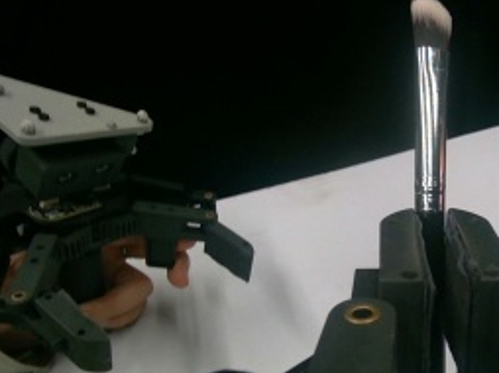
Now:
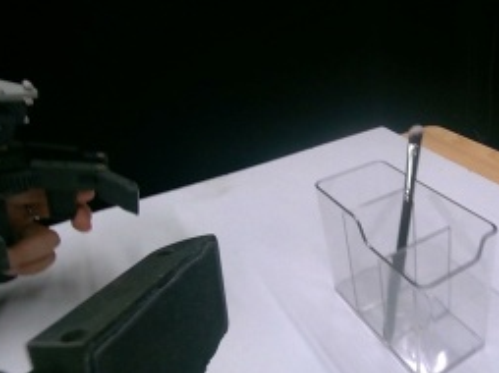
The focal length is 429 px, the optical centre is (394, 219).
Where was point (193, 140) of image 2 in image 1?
[280, 113]
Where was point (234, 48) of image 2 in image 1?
[331, 15]
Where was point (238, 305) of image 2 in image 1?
hidden
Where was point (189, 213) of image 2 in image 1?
[285, 221]
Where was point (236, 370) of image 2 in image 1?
out of view
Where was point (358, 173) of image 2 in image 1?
out of view
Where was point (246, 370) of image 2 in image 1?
out of view
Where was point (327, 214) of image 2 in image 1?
hidden
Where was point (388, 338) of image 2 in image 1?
out of view
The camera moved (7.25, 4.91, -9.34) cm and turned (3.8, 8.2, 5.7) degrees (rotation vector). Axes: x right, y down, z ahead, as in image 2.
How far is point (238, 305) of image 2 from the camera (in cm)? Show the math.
Same point in image 1: hidden, so can't triangulate
Depth ~ 35.8 cm
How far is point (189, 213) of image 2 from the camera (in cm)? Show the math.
Same point in image 1: (285, 221)
Lens distortion: small
Corrected for the turn = (285, 221) rotated by (-3.8, -8.2, -5.7) degrees = (219, 265)
Shift in y = 265 - 213 = 52 px
Pixels from centre = 265 - 219 = 46 px
Depth = (focal length * move down - pixels from centre * move ahead) / shift = (429 * 4.91 - 46 * (-9.34)) / 52 = (2106.39 - (-429.64)) / 52 = 2536.03 / 52 = 48.8 cm
